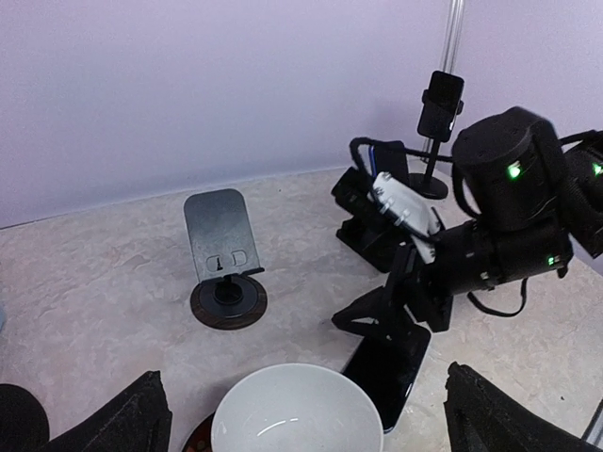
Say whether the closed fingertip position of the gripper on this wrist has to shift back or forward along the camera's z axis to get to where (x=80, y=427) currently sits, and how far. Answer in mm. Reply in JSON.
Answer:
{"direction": "back", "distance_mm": 38}

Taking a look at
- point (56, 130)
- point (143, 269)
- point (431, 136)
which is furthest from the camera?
point (431, 136)

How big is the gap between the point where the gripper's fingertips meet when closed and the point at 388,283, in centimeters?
16.6

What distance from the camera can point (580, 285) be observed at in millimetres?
462

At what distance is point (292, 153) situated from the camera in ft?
2.41

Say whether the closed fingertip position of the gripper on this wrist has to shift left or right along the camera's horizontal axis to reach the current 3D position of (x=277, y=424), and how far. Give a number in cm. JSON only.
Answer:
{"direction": "left", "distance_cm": 2.1}

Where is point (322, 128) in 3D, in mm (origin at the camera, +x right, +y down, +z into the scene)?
(46, -225, 740)

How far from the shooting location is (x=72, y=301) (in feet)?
1.14

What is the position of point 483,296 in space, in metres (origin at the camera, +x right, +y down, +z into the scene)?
(0.266, 0.102, 0.432)

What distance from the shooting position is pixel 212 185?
676mm

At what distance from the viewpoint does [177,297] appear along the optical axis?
0.39m

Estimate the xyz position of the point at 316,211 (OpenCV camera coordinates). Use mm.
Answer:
(24, -28, 599)

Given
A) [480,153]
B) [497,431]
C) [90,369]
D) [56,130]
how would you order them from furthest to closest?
[56,130] > [90,369] > [480,153] > [497,431]

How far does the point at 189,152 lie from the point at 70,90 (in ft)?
0.87

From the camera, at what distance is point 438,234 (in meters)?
0.26

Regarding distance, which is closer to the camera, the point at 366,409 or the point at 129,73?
the point at 366,409

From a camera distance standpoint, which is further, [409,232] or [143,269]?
[143,269]

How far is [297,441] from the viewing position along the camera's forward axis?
23.3 cm

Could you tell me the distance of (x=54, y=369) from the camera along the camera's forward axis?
26.2 centimetres

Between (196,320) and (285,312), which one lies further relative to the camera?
(285,312)

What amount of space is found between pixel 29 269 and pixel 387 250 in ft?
1.79

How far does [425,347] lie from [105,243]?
0.47m

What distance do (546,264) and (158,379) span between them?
0.25 meters

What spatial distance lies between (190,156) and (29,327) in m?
0.43

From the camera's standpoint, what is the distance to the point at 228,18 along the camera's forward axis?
1.692ft

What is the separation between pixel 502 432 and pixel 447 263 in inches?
7.80

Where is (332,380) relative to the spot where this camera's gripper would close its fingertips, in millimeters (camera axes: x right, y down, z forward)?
(22, 68, 144)
